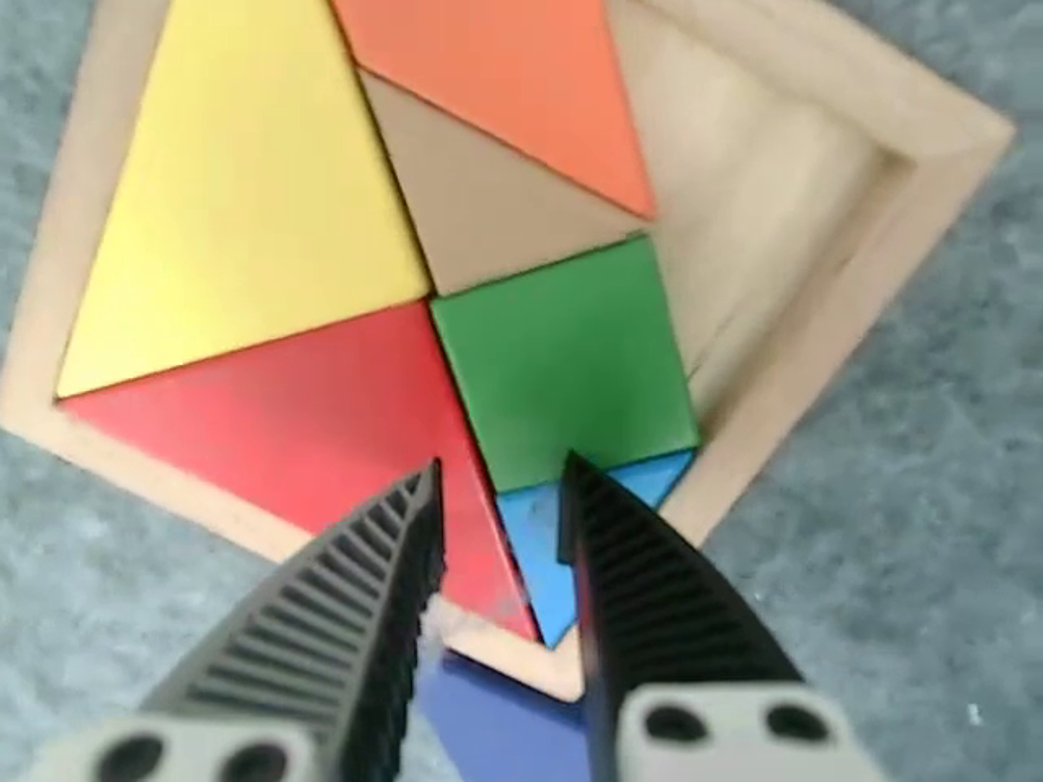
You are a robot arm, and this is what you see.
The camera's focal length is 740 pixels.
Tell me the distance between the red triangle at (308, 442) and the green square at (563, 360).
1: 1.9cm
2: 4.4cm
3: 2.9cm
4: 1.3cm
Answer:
2
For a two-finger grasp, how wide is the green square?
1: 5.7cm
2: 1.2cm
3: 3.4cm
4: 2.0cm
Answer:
3
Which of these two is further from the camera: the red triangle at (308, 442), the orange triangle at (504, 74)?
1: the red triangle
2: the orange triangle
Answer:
1
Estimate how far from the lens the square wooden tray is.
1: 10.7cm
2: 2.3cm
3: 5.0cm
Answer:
1
